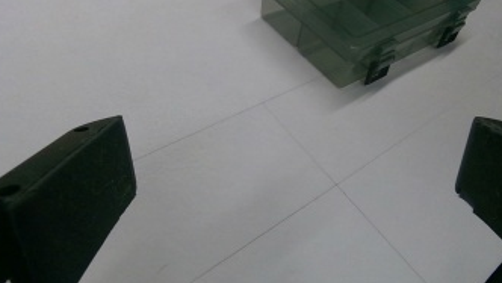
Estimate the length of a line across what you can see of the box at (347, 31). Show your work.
Physical span ≈ 18.7 cm
Edges: (277, 31), (458, 31)
Apparent span = 458 - 277 = 181 px
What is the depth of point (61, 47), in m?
0.278
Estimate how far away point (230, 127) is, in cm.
25.5
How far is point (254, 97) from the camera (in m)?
0.277
